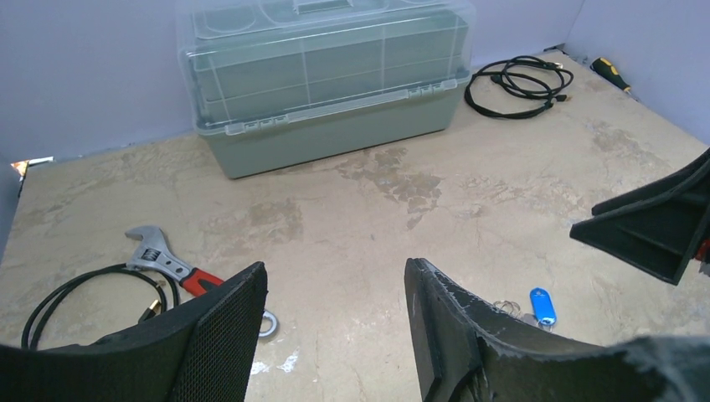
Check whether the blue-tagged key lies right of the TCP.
yes
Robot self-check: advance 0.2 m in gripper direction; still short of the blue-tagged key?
no
